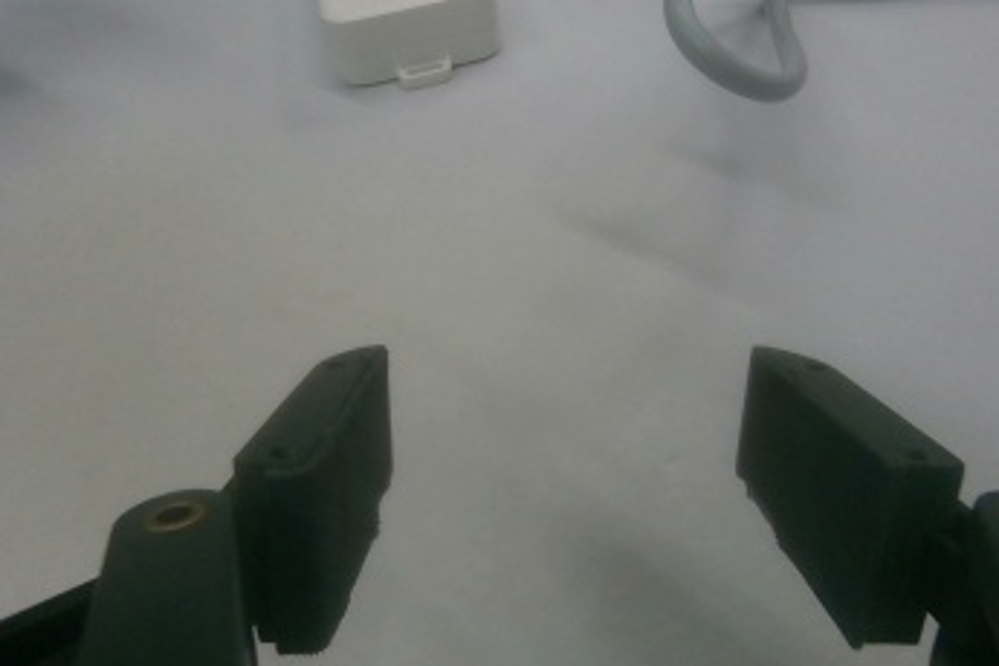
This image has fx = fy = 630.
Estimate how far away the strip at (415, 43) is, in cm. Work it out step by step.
Physical span ≈ 7.0 cm
Opposite edges: (325, 43), (499, 43)
Span in pixels = 499 - 325 = 174 px
Distance = focal length · physical span / span in pixels = 630 · 7.0 / 174 = 25.3 cm
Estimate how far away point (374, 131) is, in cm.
24.0
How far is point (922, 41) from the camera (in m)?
0.245
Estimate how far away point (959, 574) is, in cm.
6.3
